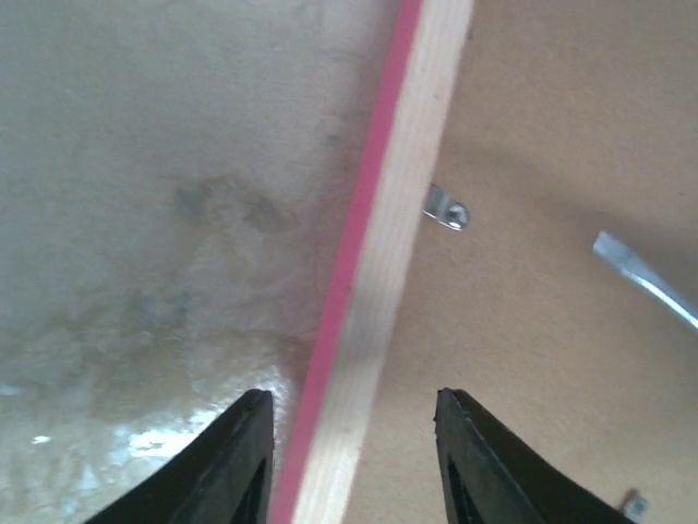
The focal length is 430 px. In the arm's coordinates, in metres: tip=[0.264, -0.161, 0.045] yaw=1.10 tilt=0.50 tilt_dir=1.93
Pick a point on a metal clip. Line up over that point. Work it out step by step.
Metal clip: pixel (442, 207)
Where the gripper would land: (328, 380)
Offset right in the image ~ 0.037 m
Offset up in the image ~ 0.047 m
Image right, in the arm's axes = (cos(yaw), sin(yaw)) = (cos(1.10), sin(1.10)) = (0.454, 0.891)
Image up, in the arm's axes = (-sin(yaw), cos(yaw)) = (-0.891, 0.454)
Move = offset right * image right + offset up * image up = 0.037 * (0.454, 0.891) + 0.047 * (-0.891, 0.454) = (-0.025, 0.054) m
Goal = tip + move = (0.264, -0.161) + (-0.025, 0.054) = (0.239, -0.107) m
Length of the move = sqrt((-0.025)**2 + 0.054**2) = 0.060 m
Lined up before moving (within 0.02 m)? 0.060 >= 0.02, so no
